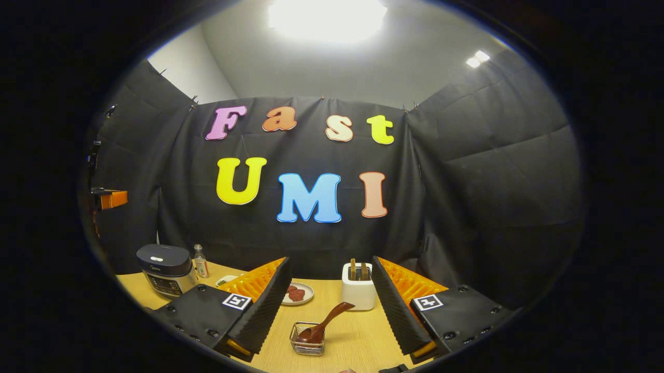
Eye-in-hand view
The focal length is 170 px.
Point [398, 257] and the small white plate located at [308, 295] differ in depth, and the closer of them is the small white plate located at [308, 295].
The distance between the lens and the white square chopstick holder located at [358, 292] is 43.9 centimetres.
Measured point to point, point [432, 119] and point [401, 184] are 57.2 centimetres apart.
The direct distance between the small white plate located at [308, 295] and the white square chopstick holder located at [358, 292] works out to 25.2 centimetres.
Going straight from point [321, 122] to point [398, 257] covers 119.5 centimetres.
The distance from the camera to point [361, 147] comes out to 110.9 centimetres.
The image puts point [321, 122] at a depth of 111.2 centimetres.
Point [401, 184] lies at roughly 105.9 centimetres from the camera.
